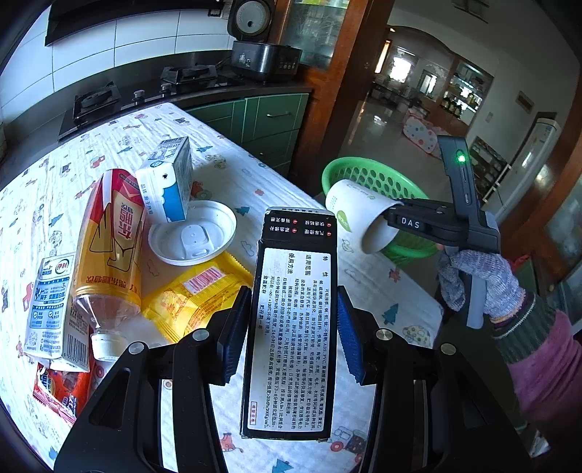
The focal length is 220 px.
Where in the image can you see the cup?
(357, 218)

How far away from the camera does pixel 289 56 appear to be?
29.99 inches

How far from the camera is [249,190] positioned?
11.77 inches

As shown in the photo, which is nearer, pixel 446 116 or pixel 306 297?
pixel 306 297

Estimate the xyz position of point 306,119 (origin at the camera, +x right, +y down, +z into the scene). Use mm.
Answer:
(74, -626, 1103)

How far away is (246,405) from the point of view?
0.077m

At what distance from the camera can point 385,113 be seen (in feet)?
13.076

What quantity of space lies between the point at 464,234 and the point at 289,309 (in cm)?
16.8

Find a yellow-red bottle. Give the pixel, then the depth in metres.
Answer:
(109, 247), 0.132 metres

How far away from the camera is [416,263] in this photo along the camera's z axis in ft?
4.560

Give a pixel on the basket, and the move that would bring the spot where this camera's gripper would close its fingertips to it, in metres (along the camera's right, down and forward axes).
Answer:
(367, 175), offset (0.176, -0.175, 0.366)

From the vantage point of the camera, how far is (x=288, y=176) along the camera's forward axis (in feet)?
4.602

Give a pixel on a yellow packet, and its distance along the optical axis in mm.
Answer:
(196,291), 160 mm

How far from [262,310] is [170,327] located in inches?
3.97

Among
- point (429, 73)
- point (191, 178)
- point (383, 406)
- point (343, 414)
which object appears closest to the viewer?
point (383, 406)

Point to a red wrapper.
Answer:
(58, 389)

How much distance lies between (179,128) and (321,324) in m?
0.463

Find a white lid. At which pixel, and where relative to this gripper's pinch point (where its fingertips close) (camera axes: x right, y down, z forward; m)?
[193,237], offset (-0.103, -0.033, 0.087)

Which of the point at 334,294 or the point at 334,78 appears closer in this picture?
the point at 334,294

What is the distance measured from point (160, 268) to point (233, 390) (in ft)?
0.446

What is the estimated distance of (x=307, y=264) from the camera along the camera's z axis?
0.388ft

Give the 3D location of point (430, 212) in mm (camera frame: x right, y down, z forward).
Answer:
(134, -22, 189)

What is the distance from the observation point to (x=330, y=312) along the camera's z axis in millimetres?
105
